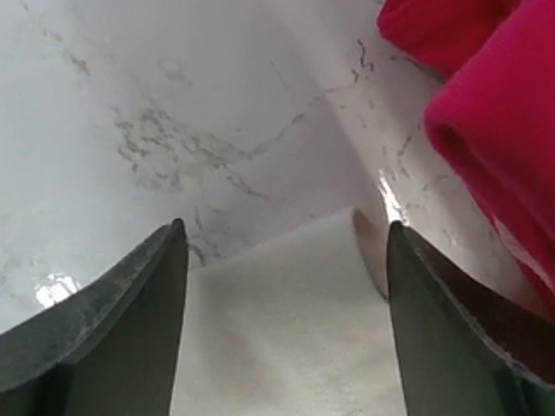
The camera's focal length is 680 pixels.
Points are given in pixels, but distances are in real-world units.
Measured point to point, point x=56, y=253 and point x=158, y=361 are 54 mm apart.
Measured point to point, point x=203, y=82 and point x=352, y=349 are 73 mm apart.
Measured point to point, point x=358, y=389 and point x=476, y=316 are 82 mm apart.
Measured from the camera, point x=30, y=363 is 80 mm away.
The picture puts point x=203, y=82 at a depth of 153 mm.
